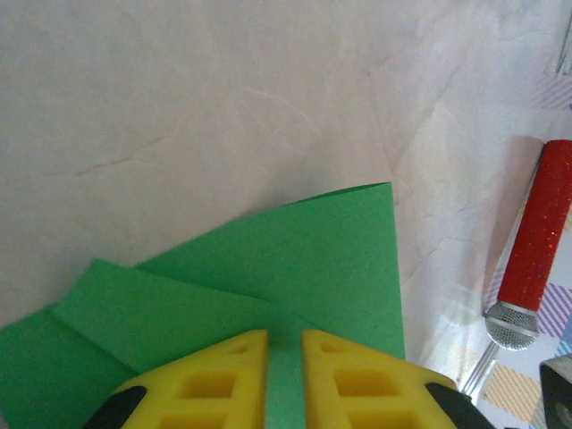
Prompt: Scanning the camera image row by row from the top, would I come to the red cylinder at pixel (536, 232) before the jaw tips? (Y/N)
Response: Y.

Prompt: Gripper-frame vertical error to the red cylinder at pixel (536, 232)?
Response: Down 10.8 centimetres.

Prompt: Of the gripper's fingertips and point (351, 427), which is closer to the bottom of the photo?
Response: Point (351, 427).

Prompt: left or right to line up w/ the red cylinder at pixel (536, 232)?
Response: Right.

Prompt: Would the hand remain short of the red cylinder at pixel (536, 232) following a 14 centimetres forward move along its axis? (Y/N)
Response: Y.

